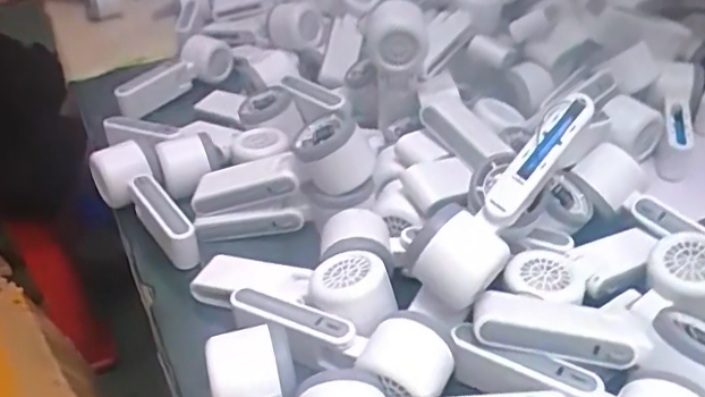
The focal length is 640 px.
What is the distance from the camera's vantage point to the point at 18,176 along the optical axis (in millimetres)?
1022

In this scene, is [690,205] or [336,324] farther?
[690,205]

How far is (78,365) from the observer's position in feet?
2.57

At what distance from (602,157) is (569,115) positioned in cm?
16.4

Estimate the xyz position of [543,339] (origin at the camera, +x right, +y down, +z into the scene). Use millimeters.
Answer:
(123, 91, 415)

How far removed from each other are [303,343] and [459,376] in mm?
113

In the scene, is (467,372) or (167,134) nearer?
(467,372)

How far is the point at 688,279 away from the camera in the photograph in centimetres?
46.1

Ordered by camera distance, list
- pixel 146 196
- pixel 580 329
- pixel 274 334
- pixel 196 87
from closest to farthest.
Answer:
pixel 580 329
pixel 274 334
pixel 146 196
pixel 196 87

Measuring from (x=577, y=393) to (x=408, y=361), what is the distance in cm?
10.6

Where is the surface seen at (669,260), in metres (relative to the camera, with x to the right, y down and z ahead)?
(0.235, 0.046, 0.476)

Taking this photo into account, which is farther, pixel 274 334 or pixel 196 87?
pixel 196 87

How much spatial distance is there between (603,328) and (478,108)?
0.29m

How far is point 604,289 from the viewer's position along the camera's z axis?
1.588 ft

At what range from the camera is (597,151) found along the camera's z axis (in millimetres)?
582

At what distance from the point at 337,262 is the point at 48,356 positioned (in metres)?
0.42

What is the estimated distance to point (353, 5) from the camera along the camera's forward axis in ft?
2.68

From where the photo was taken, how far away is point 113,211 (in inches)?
24.21

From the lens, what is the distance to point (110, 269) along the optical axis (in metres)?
1.37

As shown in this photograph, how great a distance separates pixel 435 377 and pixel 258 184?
23.1 centimetres

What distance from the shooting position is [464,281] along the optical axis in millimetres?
443

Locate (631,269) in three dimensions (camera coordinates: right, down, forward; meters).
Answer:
(0.216, 0.055, 0.497)

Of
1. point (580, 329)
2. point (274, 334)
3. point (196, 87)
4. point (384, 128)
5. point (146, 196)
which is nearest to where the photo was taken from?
point (580, 329)
